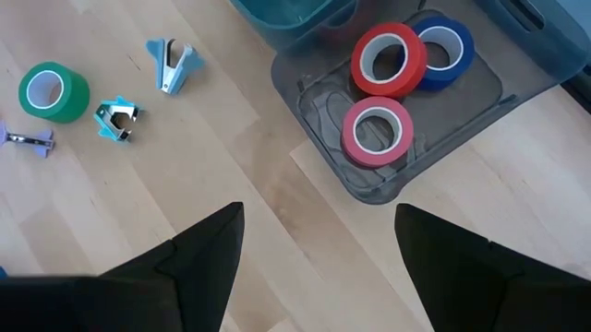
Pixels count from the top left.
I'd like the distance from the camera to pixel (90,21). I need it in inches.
Close to 13.7 inches.

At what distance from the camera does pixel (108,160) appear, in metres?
Estimated at 0.324 metres.

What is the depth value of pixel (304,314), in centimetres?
Looks like 28.3 centimetres.

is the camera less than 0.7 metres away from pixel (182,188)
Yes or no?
Yes

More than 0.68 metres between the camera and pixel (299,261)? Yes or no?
No

